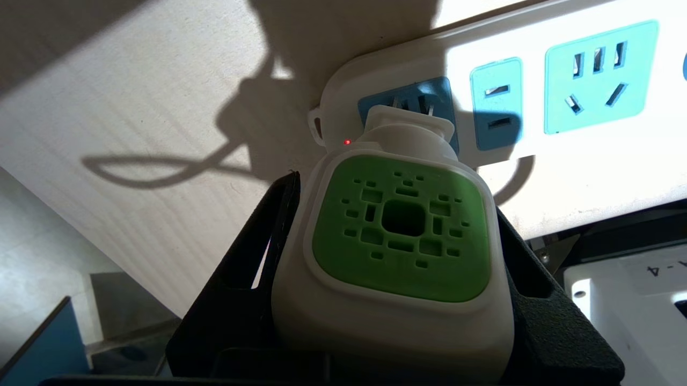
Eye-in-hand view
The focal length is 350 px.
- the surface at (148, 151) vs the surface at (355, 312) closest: The surface at (355, 312)
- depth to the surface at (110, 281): 1409 mm
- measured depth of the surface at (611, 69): 132 mm
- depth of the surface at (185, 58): 169 mm
